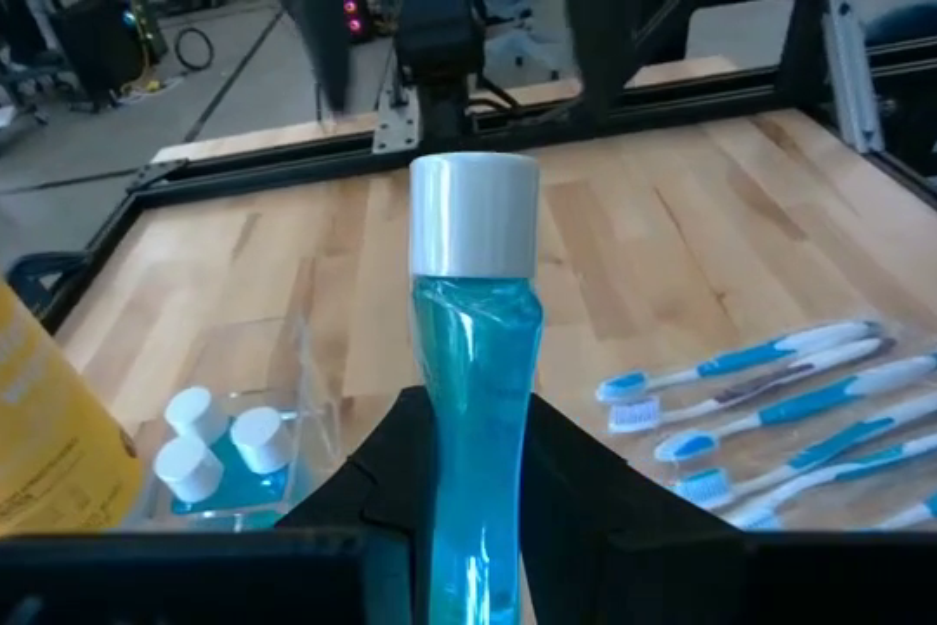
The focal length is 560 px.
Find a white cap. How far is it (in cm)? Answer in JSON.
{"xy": [472, 188], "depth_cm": 8.7}
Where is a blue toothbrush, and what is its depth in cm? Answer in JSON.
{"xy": [885, 379], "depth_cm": 31.2}
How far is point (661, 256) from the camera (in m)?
0.43
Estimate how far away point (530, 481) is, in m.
0.08
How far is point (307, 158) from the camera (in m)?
0.66
